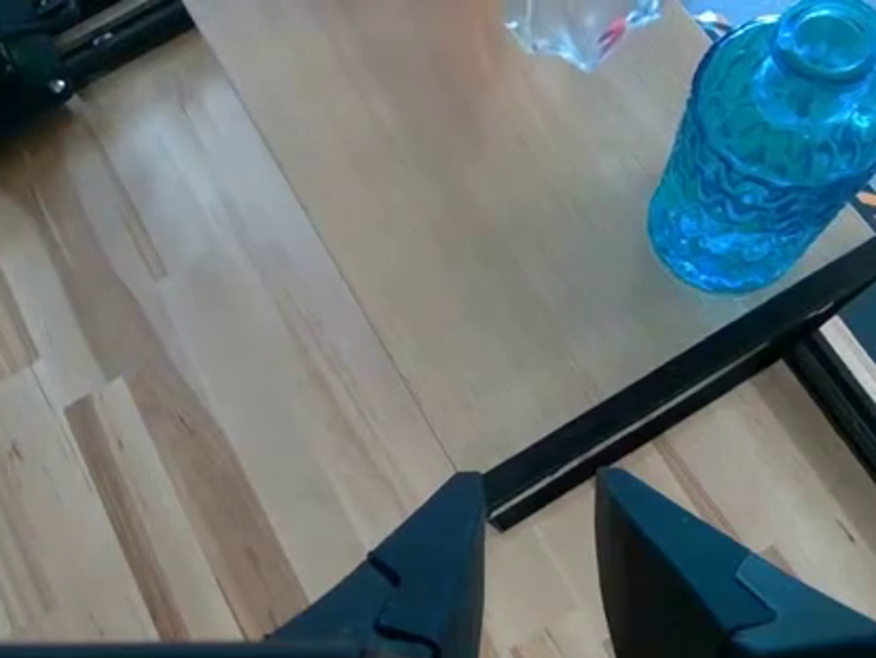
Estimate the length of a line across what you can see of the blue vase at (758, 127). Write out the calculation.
Real span ≈ 6.1 cm
Edges: (696, 70), (843, 204)
Span in the image = √((843 - 696)² + (204 - 70)²) = 199 px
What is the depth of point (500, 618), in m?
0.395
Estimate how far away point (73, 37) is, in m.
0.502
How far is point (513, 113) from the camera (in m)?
0.308
